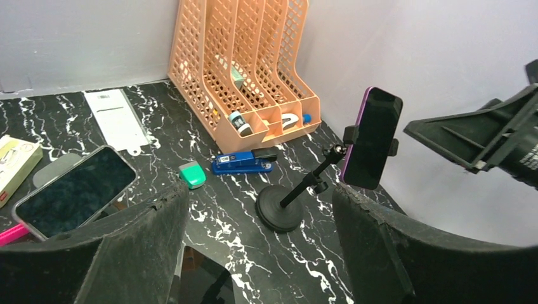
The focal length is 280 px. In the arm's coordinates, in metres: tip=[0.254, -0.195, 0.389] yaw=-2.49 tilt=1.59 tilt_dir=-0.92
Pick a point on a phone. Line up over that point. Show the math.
Phone: pixel (66, 204)
Where the gripper would land: (191, 278)
Error right in the image: about -0.165 m
Error up in the image: about 0.104 m
Image right, in the arm's axes = (cos(yaw), sin(yaw)) = (cos(-2.49), sin(-2.49)) = (-0.795, -0.606)
Image up, in the arm's axes = (-sin(yaw), cos(yaw)) = (0.606, -0.795)
Move = error right * image right + error up * image up = -0.165 * (-0.795, -0.606) + 0.104 * (0.606, -0.795) = (0.194, 0.017) m
Goal = tip + move = (0.254, -0.195) + (0.194, 0.017) = (0.448, -0.178) m
Distance to move = sqrt(0.194^2 + 0.017^2) = 0.195 m
Lined up before the move (within 0.02 m)? 0.195 >= 0.02, so no
